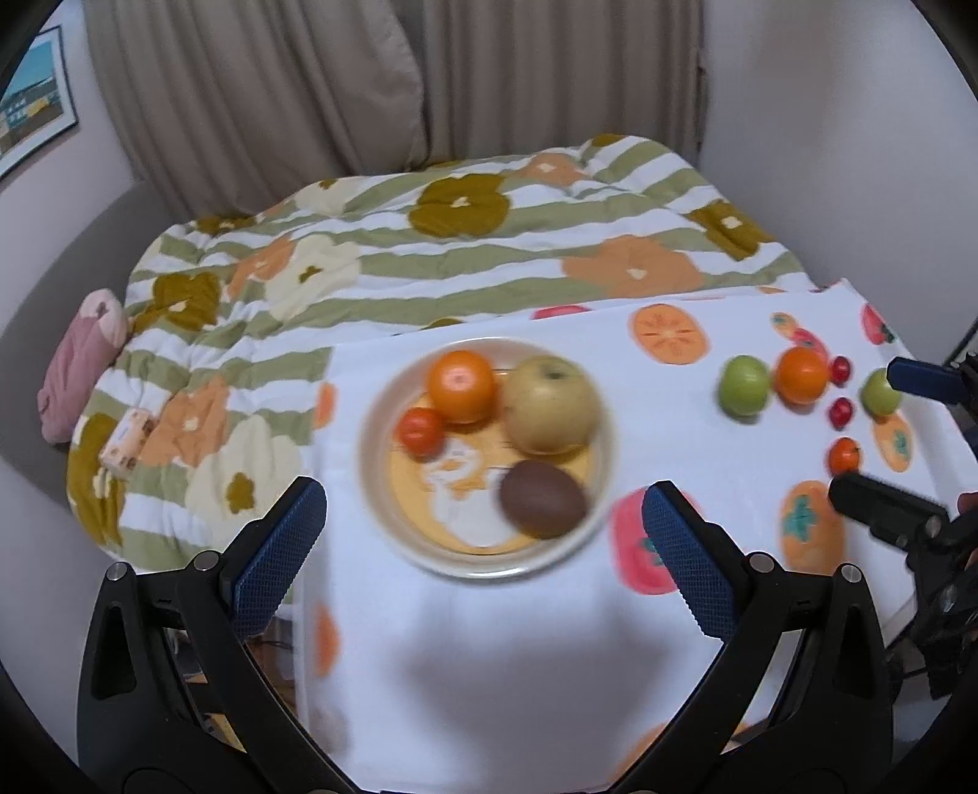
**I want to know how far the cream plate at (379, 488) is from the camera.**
Estimated at 26.3 cm.

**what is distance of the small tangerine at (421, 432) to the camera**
27.0 cm or so.

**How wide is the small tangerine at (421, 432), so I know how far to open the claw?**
Something like 4.0 cm.

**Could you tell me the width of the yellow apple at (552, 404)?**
About 7.0 cm.

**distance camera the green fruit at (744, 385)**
25.6 cm from the camera.

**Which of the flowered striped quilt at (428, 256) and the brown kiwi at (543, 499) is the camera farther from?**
It's the flowered striped quilt.

